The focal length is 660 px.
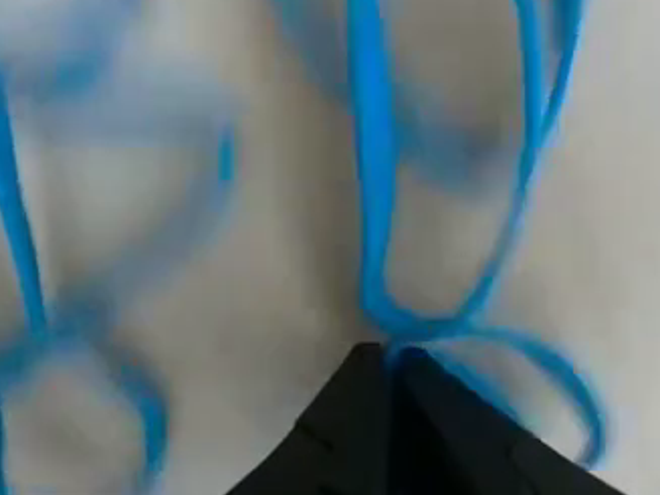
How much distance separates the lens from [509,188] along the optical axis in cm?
11.2

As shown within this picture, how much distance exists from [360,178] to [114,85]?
1.63 inches

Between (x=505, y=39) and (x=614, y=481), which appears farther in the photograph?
(x=614, y=481)

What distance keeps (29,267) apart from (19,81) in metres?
0.030

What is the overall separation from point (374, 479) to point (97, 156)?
2.68 inches

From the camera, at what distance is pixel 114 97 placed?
101 mm

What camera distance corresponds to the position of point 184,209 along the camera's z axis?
0.109m

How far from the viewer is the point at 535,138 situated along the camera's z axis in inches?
4.33

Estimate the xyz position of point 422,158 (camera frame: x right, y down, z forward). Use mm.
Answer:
(15, -15, 109)

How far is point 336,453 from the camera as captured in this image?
6.8 cm

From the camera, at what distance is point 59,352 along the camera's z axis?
0.113 m

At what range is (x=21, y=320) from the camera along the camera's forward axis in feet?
0.365

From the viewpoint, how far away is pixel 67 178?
0.345 feet

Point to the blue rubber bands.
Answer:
(364, 152)

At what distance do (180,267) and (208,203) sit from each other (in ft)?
0.044

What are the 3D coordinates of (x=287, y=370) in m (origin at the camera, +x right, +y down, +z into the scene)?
(-0.008, 0.023, 0.120)
